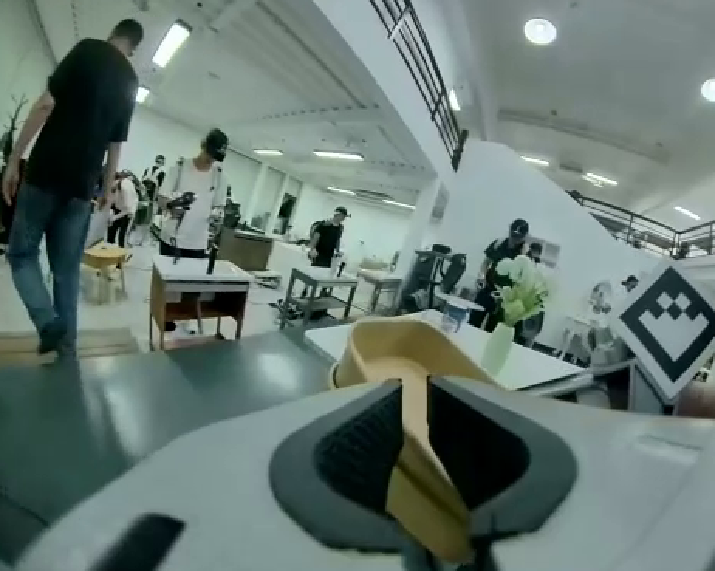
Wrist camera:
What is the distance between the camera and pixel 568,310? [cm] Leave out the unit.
312.6
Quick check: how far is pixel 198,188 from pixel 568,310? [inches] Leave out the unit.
207.3
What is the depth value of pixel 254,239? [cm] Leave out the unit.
399.6
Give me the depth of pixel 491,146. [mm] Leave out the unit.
3836
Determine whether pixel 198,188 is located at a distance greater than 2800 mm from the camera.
Nope.
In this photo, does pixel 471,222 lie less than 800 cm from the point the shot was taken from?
Yep.
